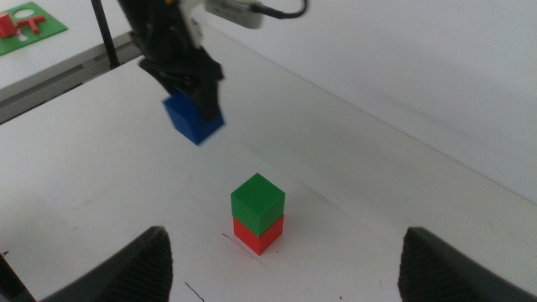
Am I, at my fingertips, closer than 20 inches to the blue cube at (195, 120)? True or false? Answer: true
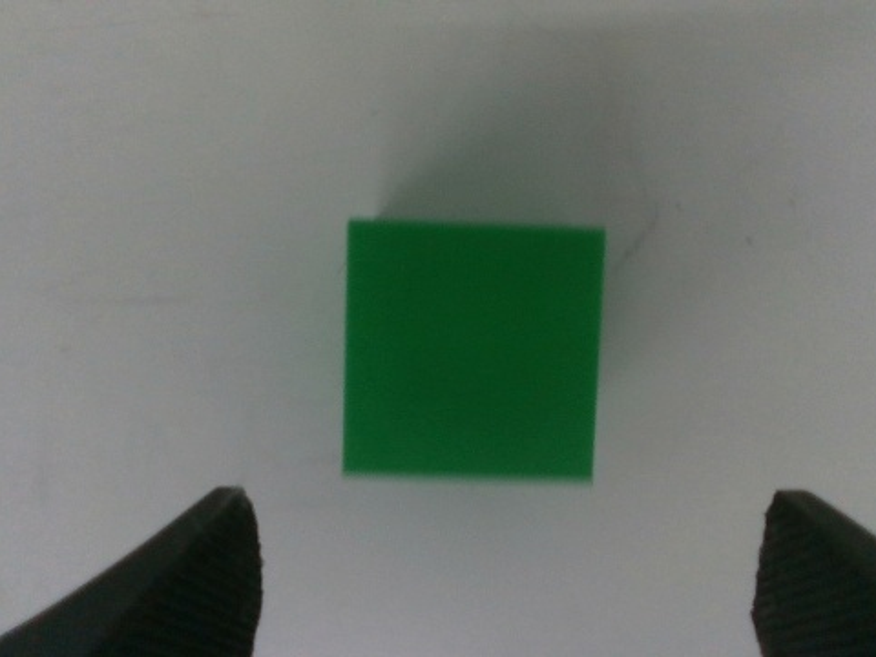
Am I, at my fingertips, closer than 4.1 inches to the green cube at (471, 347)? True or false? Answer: true
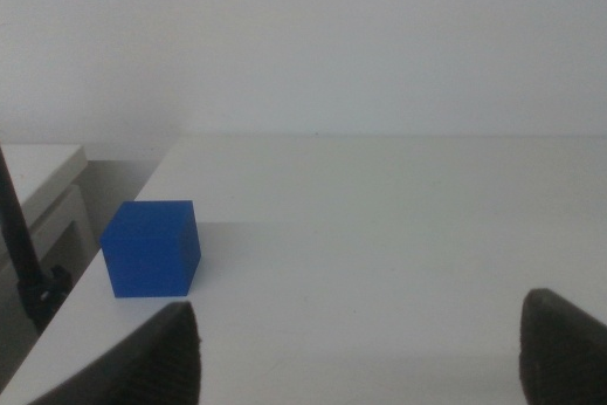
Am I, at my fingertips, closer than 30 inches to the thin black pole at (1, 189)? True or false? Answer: true
